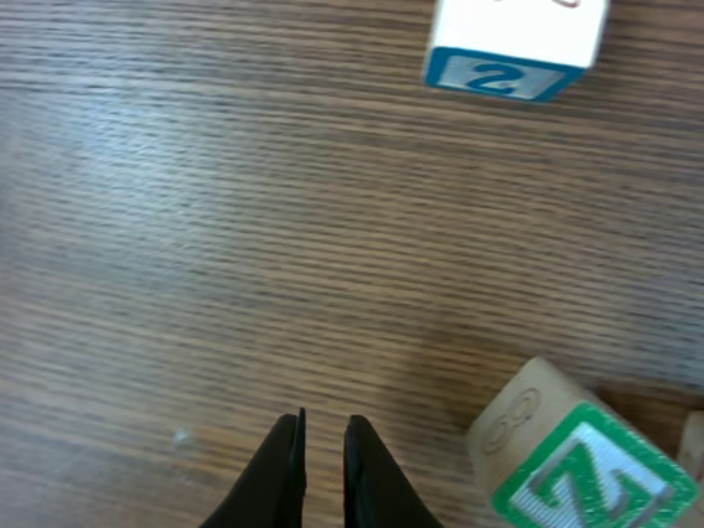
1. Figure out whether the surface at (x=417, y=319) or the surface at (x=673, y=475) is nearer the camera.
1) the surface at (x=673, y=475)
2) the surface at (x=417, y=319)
1) the surface at (x=673, y=475)
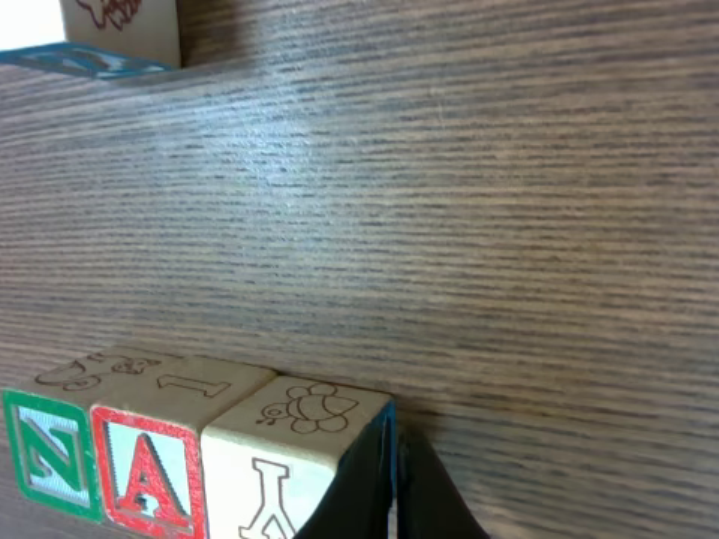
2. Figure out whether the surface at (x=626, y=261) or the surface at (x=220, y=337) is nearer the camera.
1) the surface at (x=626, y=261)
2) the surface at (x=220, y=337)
1) the surface at (x=626, y=261)
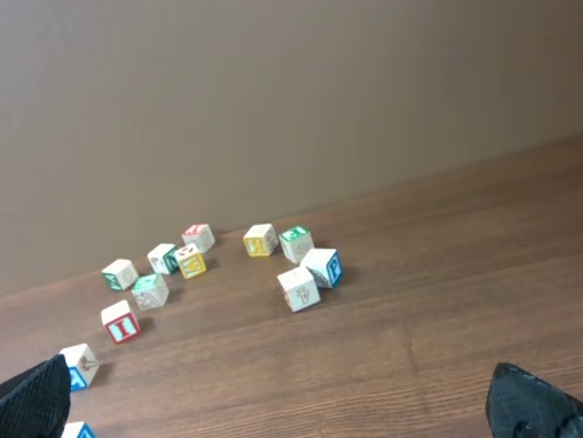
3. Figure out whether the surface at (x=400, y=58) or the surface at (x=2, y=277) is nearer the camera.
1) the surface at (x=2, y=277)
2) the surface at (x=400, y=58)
2) the surface at (x=400, y=58)
